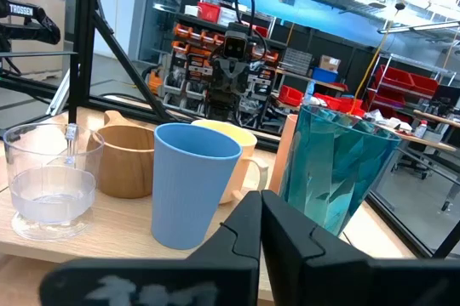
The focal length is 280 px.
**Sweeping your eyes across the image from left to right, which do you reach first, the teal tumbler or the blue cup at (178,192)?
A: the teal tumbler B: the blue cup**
B

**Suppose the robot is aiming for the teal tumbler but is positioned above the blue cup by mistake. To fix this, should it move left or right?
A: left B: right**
B

